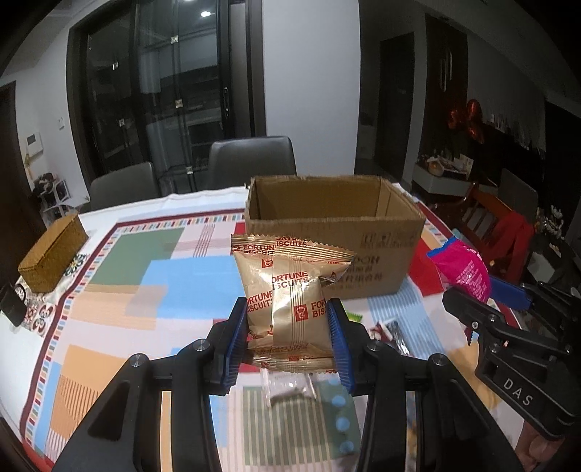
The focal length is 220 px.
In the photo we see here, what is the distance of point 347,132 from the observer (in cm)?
125.9

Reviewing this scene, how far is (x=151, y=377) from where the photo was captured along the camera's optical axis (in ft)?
0.189

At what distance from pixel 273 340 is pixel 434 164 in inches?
96.34

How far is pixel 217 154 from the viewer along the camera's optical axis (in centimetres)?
87.1

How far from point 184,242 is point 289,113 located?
3.550ft

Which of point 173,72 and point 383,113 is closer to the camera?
point 173,72

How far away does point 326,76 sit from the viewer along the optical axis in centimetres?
102.6

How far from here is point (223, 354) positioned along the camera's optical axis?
0.225 feet

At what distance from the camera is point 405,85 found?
1.958 meters

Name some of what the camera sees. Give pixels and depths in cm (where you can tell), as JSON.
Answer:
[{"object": "patchwork tablecloth", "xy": [120, 291], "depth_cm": 34.5}, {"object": "pink packet", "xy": [463, 269], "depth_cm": 11.2}, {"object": "woven box", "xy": [51, 258]}, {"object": "clear wrapper", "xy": [291, 389]}, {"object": "open cardboard box", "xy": [376, 257], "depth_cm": 27.5}]

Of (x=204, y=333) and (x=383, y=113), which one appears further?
(x=383, y=113)

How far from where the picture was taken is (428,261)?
0.396m

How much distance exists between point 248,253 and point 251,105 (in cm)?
137.5

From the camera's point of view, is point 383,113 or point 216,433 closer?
point 216,433

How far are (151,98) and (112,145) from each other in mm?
535

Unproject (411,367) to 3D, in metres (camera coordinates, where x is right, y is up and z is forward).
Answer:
(0.045, -0.044, 0.063)

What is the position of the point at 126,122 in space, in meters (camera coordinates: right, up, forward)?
(-1.189, 0.914, 1.135)

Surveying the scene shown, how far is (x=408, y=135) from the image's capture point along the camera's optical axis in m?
2.216
